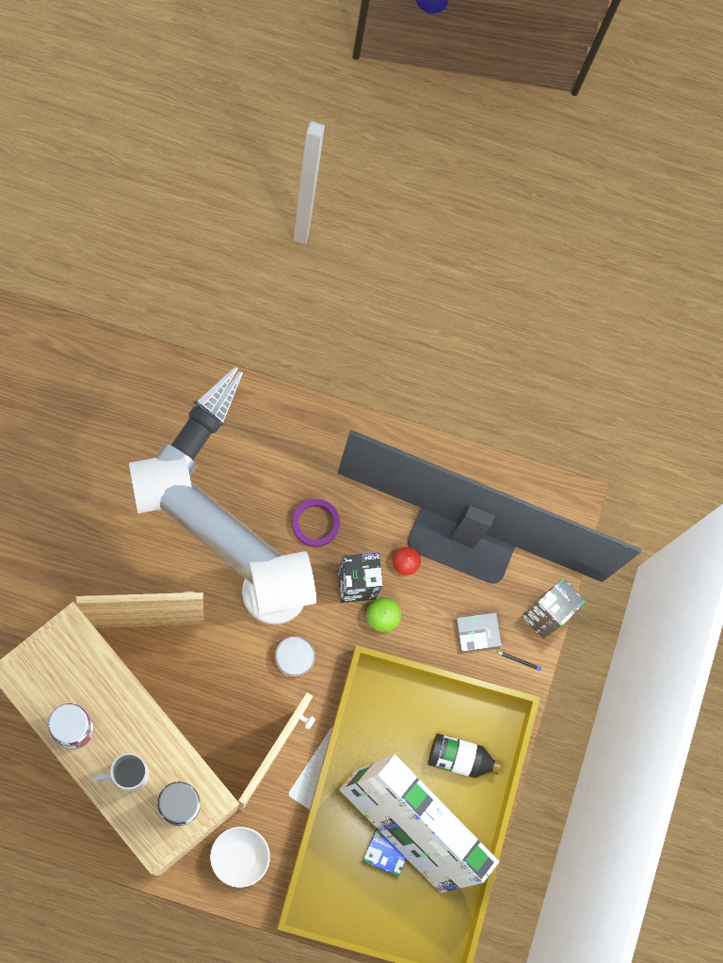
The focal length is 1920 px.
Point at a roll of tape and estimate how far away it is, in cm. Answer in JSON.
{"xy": [320, 504], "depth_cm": 412.1}
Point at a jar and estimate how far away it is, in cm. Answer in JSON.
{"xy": [179, 803], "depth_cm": 351.5}
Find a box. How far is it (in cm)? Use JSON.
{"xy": [360, 577], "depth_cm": 392.1}
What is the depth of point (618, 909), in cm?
385.2
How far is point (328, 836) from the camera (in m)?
4.001
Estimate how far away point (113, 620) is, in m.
3.945
